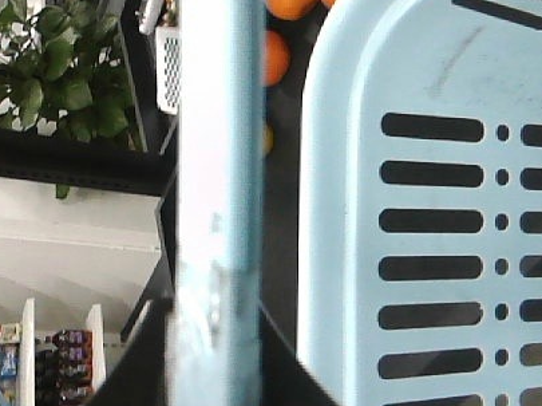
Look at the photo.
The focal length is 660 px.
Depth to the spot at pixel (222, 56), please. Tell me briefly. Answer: The spot at pixel (222, 56) appears at a camera distance of 81mm.
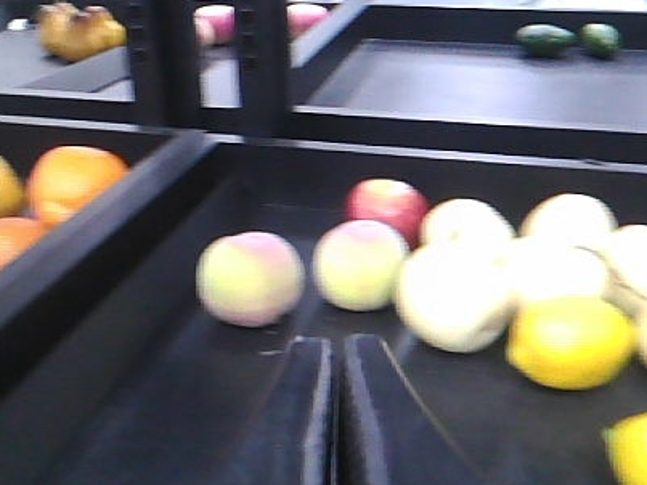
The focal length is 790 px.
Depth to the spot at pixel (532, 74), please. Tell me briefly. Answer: The spot at pixel (532, 74) appears at a camera distance of 1333mm.
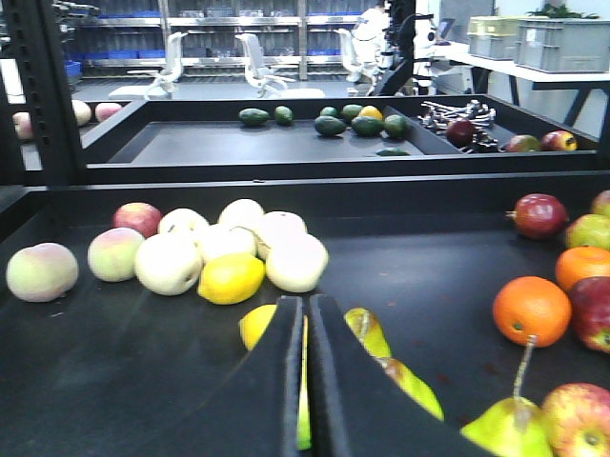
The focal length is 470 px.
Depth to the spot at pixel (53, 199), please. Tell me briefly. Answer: The spot at pixel (53, 199) appears at a camera distance of 838mm.
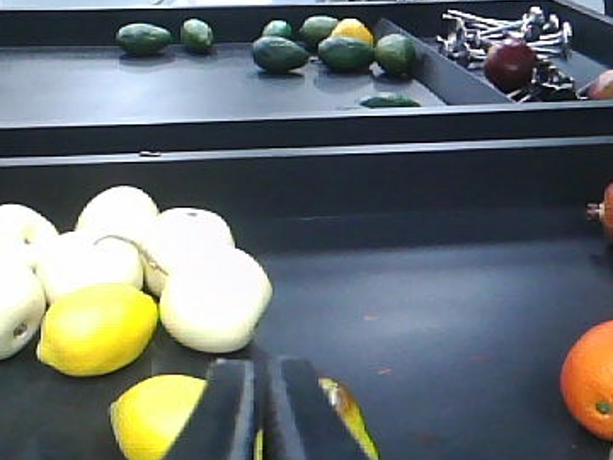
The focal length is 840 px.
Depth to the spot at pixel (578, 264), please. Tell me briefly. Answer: The spot at pixel (578, 264) appears at a camera distance of 802mm.
